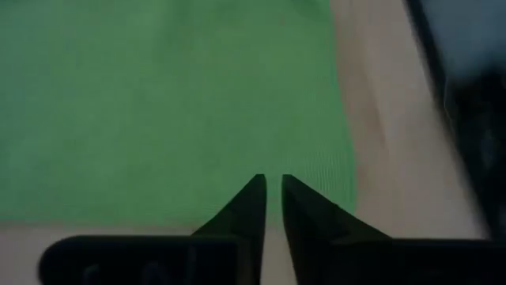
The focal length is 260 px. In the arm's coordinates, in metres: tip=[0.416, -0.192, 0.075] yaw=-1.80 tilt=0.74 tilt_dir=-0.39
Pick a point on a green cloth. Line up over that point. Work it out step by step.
Green cloth: at (169, 95)
Where the gripper would land: (254, 212)
Gap right in the image ≈ -0.067 m
Gap up in the image ≈ 0.086 m
Image right, in the arm's axes = (cos(yaw), sin(yaw)) = (cos(-1.80), sin(-1.80)) = (-0.227, -0.974)
Image up, in the arm's axes = (-sin(yaw), cos(yaw)) = (0.974, -0.227)
Move = gap right × image right + gap up × image up = -0.067 × (-0.227, -0.974) + 0.086 × (0.974, -0.227) = (0.099, 0.046) m
New position = tip + move = (0.416, -0.192) + (0.099, 0.046) = (0.515, -0.146) m
Distance to move = √(0.099² + 0.046²) = 0.109 m
Lined up before moving (within 0.02 m)? 0.109 ≥ 0.02, so no
